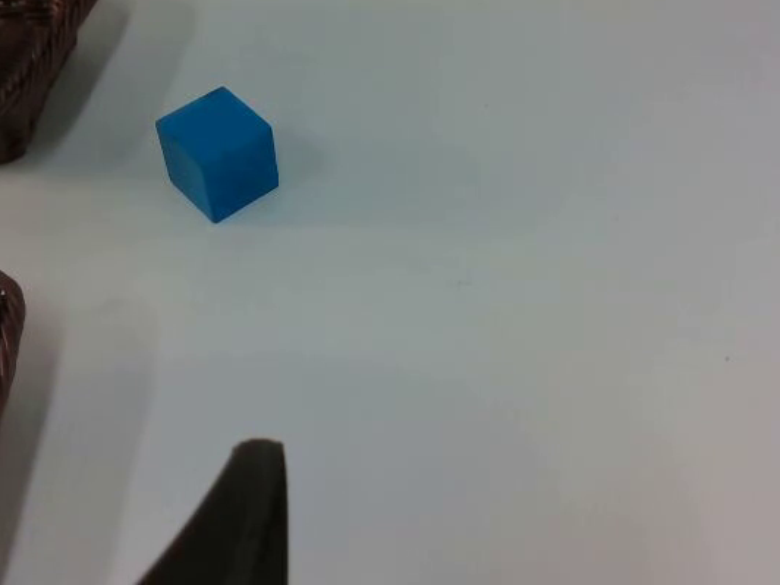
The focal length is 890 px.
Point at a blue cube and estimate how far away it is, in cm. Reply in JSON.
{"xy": [216, 144], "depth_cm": 50.0}
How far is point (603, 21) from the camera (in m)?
0.631
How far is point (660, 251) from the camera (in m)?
0.495
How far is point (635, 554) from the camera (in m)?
0.386
